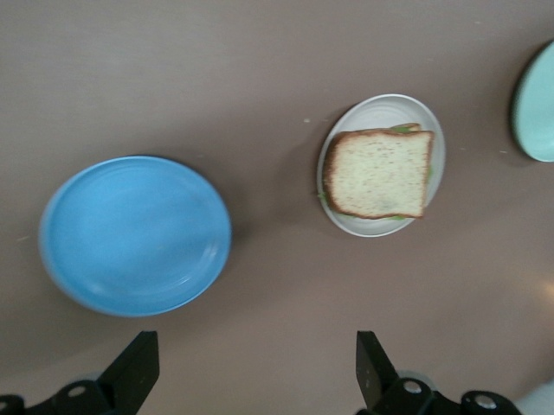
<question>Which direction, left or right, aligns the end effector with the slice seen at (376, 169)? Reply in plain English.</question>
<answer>Relative to the end effector, the slice seen at (376, 169) falls on the right.</answer>
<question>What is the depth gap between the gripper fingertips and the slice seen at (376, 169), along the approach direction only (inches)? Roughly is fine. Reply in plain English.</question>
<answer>The fingertips would come level with the slice seen at (376, 169) after a forward move of 11 inches.</answer>
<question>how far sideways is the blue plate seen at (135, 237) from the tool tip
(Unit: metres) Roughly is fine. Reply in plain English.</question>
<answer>The off-center distance of the blue plate seen at (135, 237) from the gripper centerline is 0.16 metres to the left.</answer>
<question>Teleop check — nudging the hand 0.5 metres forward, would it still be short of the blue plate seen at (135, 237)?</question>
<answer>Nope.</answer>
